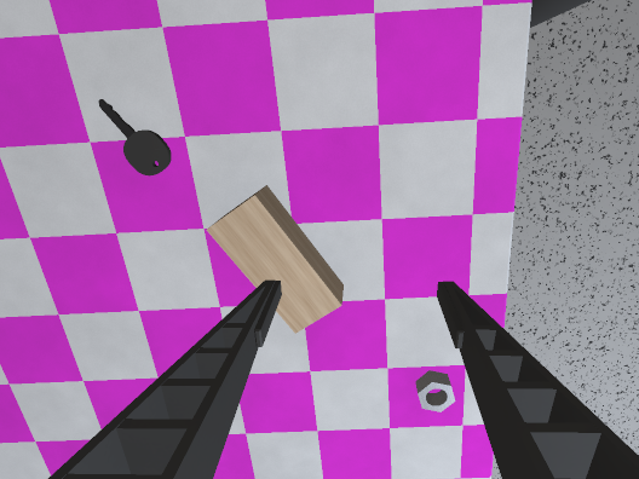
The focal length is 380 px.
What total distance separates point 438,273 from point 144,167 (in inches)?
8.04

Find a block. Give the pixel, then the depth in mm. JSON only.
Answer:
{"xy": [280, 257], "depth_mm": 233}

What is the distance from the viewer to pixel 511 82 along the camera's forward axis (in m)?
0.21

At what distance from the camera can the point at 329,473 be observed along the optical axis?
33.0 centimetres

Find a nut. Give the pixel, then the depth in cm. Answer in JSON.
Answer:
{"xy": [438, 397], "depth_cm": 28.5}

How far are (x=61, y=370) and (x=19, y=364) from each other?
0.102 feet

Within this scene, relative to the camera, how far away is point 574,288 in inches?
42.12

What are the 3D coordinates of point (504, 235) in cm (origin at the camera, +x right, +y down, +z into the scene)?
(12.5, -0.3, 24.3)

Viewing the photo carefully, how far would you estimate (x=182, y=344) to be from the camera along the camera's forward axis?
11.74 inches

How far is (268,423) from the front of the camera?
317 mm

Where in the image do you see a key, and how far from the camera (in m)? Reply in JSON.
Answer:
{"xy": [140, 145], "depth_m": 0.246}

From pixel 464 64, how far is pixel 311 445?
310 mm

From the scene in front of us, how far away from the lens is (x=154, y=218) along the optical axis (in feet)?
0.87

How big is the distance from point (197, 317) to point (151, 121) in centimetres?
13.8

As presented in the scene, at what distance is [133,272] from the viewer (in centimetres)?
28.2

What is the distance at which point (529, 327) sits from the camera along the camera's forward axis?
1128mm

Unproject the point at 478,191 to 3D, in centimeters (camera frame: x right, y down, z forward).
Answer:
(10.4, -3.1, 23.5)
